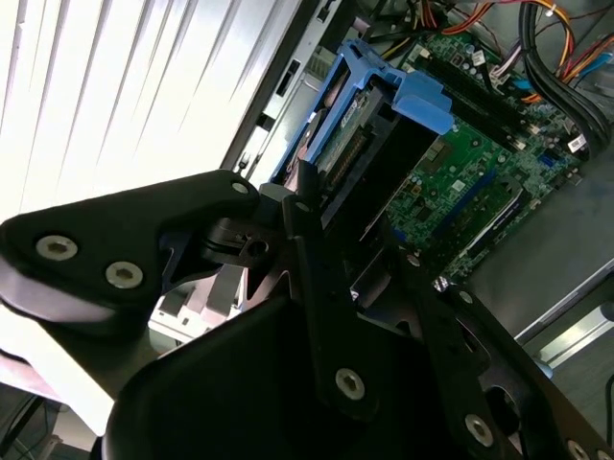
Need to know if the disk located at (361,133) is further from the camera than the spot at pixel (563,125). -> no
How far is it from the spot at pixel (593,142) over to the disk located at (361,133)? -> 34.7 centimetres
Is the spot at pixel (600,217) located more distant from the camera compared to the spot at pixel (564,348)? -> no
